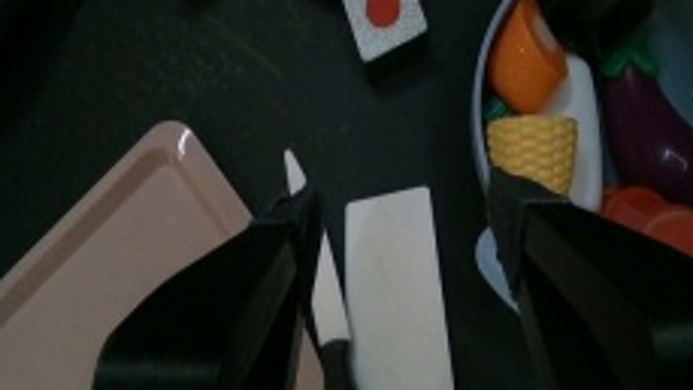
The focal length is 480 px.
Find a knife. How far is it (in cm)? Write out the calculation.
Pixel: (400, 358)
Edges: (355, 368), (448, 357)
Size in pixels = √((448 - 355)² + (368 - 357)²) = 94 px
Actual size ≈ 5.0 cm
Distance = focal length · actual size / size in pixels = 480 · 5.0 / 94 = 25.5 cm
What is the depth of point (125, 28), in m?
0.30
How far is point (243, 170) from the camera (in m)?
0.28
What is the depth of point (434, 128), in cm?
27.4
